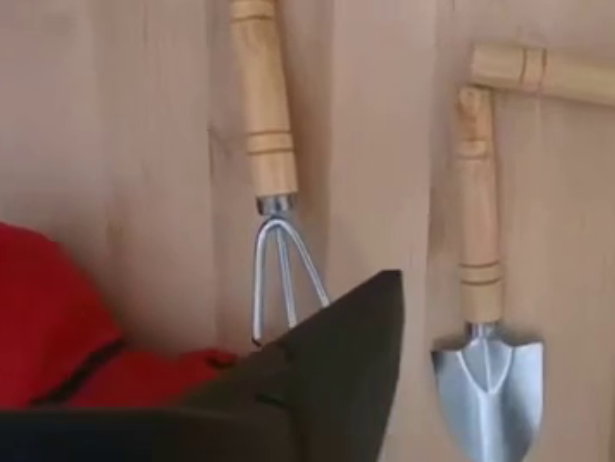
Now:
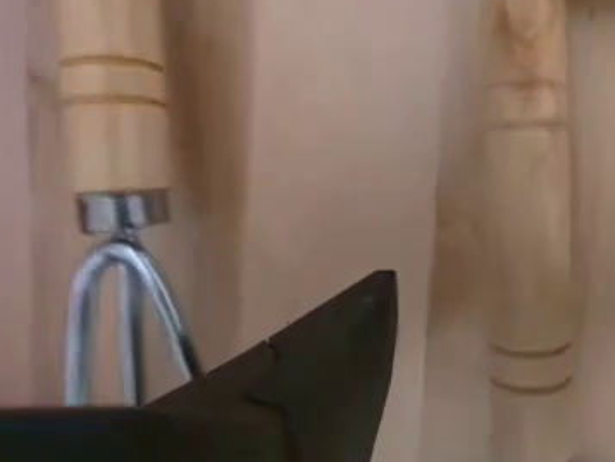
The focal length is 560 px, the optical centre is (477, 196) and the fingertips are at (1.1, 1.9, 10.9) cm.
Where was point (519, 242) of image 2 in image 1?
[470, 213]
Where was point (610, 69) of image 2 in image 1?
[517, 126]
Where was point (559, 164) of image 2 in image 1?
[488, 176]
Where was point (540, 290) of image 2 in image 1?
[481, 235]
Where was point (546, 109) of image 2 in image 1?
[481, 150]
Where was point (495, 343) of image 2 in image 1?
[460, 262]
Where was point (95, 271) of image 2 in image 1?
[266, 232]
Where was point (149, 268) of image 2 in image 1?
[292, 230]
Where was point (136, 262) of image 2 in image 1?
[286, 228]
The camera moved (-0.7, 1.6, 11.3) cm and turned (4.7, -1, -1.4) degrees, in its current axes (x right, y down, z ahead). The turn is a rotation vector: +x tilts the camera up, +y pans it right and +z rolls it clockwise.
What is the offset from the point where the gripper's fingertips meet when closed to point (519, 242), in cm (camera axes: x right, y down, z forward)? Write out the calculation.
Same point in image 1: (470, 213)
Lens distortion: small
With the camera's turn undone = (470, 213) rotated by (-4.7, 1, 1.4) degrees = (479, 259)
Shift in x = 479 - 519 = -40 px
Pixels from centre = 479 - 477 = 2 px
Depth = (focal length * move right - pixels from centre * move ahead) / shift = (560 * (-0.7) - 2 * 11.3) / (-40) = (-392 - 22.6) / (-40) = -414.6 / (-40) = 10.4 cm
Right of the camera = (x - centre x) * depth / focal length = (519 - 477) * 10.4 / 560 = 0.8 cm
Down from the camera = (y - centre y) * depth / focal length = (242 - 196) * 10.4 / 560 = 0.9 cm
From the fingertips = (right, down, depth) - fingertips = (0.8, 0.9, 10.4) - (1.1, 1.9, 10.9) = (-0.3, -1.0, -0.5) cm
If I closed now, would that point be between the fingertips? maybe
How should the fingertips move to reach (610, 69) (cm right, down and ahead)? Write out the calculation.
Same point in image 1: (517, 126)
Lens distortion: small
With the camera's turn undone = (517, 126) rotated by (-4.7, 1, 1.4) degrees = (528, 173)
Shift in y = 173 - 69 = 104 px
Pixels from centre = 173 - 196 = -23 px
Depth = (focal length * move down - pixels from centre * move ahead) / shift = (560 * 1.6 - (-23) * 11.3) / 104 = (896 - (-259.9)) / 104 = 1155.9 / 104 = 11.1 cm
Right of the camera = (x - centre x) * depth / focal length = (610 - 477) * 11.1 / 560 = 2.6 cm
Down from the camera = (y - centre y) * depth / focal length = (69 - 196) * 11.1 / 560 = -2.5 cm
From the fingertips = (right, down, depth) - fingertips = (2.6, -2.5, 11.1) - (1.1, 1.9, 10.9) = (1.5, -4.4, 0.2) cm
If I closed now, would that point be between the fingertips? no
